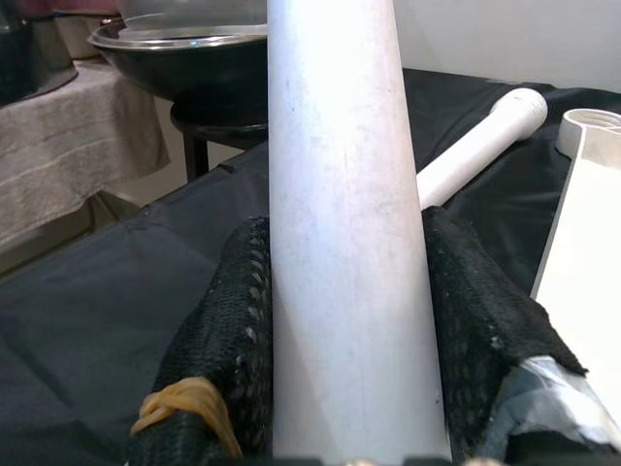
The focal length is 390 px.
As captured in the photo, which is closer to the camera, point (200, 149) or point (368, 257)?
point (368, 257)

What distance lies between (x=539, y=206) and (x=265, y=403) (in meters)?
0.304

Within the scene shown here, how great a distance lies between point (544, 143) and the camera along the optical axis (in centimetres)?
40.8

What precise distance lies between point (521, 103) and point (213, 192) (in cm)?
30.7

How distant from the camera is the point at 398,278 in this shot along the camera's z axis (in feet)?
0.240

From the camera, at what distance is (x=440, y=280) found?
0.247 ft

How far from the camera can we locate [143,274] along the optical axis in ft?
0.894

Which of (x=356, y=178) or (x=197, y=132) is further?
(x=197, y=132)

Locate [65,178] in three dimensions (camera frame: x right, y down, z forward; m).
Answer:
(-0.378, -0.077, 0.601)

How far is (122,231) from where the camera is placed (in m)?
0.318

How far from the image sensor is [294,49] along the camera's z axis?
8.3 cm

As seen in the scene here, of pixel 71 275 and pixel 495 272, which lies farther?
pixel 71 275

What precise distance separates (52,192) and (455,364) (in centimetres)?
67.6

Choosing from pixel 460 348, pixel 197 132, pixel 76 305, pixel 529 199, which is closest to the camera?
pixel 460 348

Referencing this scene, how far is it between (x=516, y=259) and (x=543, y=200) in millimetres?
86

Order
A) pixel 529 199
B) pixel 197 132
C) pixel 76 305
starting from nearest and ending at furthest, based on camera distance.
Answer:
pixel 76 305
pixel 529 199
pixel 197 132

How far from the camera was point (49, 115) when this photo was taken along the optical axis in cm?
55.7

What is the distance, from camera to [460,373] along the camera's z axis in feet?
0.221

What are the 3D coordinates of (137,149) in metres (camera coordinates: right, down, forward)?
(-0.302, -0.136, 0.681)

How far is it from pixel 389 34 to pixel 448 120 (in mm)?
437

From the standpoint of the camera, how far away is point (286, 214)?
7.9 centimetres

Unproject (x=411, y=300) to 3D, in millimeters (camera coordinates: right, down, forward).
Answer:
(19, 14, 74)
